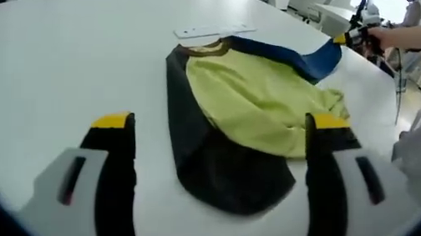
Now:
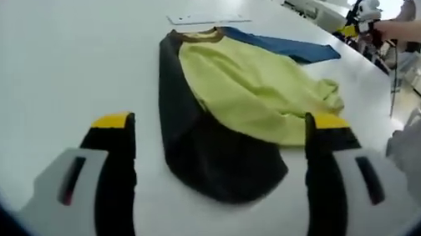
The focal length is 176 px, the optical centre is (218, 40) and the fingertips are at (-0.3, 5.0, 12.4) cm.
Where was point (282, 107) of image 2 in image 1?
[288, 120]
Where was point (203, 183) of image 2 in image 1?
[213, 197]
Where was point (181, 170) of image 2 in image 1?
[193, 186]
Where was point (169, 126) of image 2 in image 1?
[179, 142]
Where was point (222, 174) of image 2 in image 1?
[232, 188]
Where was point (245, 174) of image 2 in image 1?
[253, 187]
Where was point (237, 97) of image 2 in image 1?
[244, 112]
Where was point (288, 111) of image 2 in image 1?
[294, 123]
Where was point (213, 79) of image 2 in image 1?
[220, 94]
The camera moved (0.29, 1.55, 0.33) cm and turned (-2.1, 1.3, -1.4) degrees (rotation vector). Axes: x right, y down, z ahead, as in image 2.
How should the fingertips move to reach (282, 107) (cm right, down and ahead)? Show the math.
Match in image 1: (288, 120)
Lens distortion: too large to triangulate
Depth: about 23.4 cm
Right of the camera: about 9.5 cm
Down from the camera: about 10.0 cm
From the fingertips = (right, down, depth) - fingertips = (9.5, 10.0, 23.4) - (-0.3, 5.0, 12.4) = (9.8, 5.0, 11.0) cm
If I closed now, would that point be between the fingertips? no
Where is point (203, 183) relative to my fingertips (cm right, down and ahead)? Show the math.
Match in image 1: (213, 197)
Lens distortion: too large to triangulate
Depth: about 13.3 cm
Right of the camera: about -1.5 cm
Down from the camera: about 14.5 cm
From the fingertips = (right, down, depth) - fingertips = (-1.5, 14.5, 13.3) - (-0.3, 5.0, 12.4) = (-1.2, 9.5, 0.9) cm
If I closed now, would that point be between the fingertips? no
